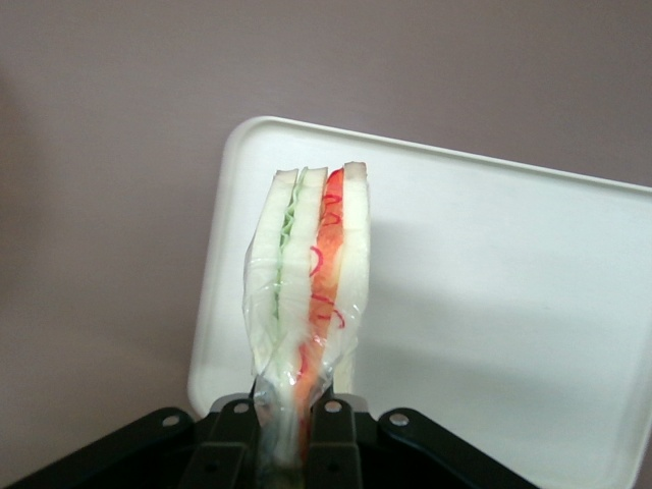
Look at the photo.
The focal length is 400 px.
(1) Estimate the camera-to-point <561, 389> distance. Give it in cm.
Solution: About 32.4 centimeters
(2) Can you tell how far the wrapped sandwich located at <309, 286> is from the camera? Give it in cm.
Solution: About 14.5 centimeters
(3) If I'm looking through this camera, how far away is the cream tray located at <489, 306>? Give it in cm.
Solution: About 32.2 centimeters
